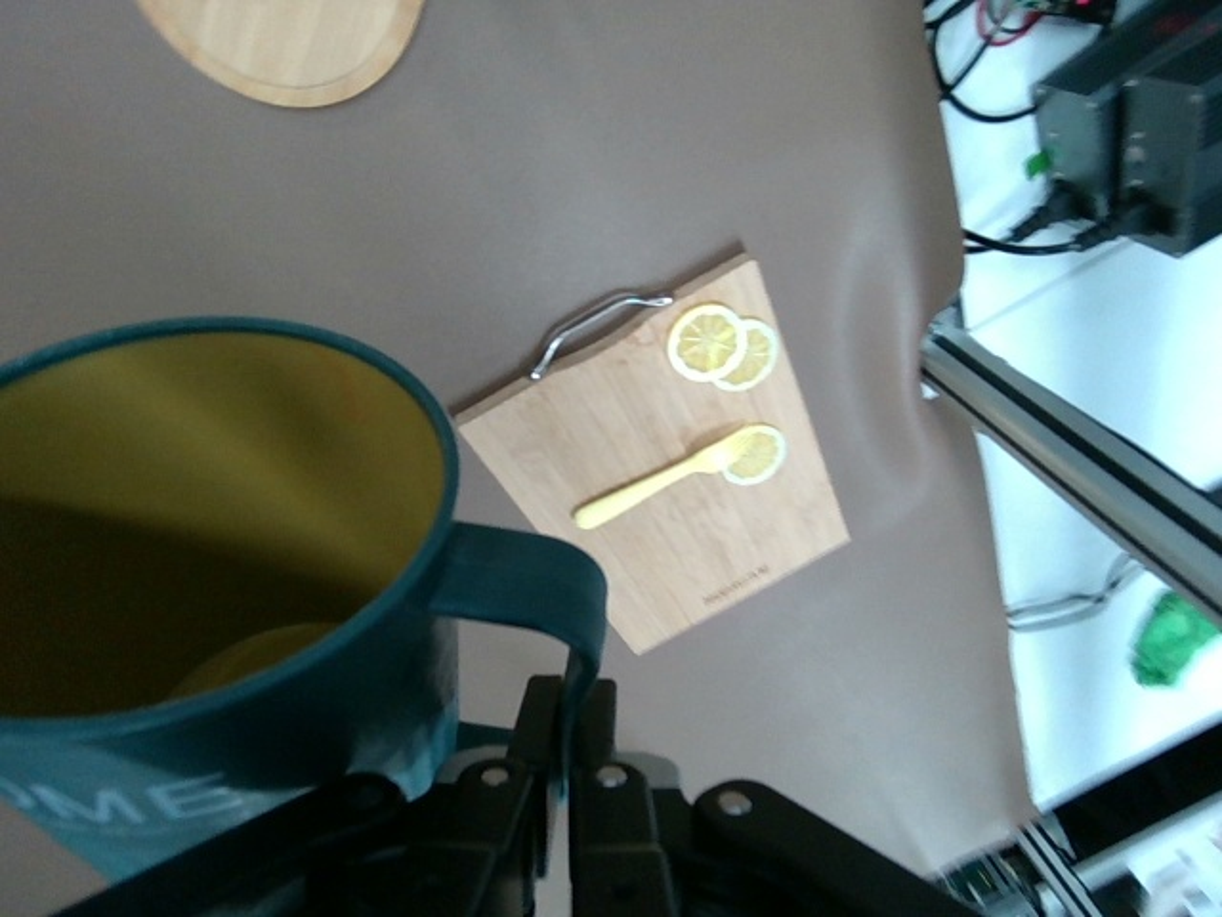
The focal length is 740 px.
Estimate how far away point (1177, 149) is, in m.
0.458
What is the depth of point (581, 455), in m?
0.566
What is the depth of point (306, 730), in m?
0.103
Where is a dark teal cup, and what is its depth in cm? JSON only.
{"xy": [239, 564], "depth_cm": 17.6}
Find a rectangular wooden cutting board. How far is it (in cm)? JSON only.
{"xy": [613, 415], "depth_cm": 55.2}
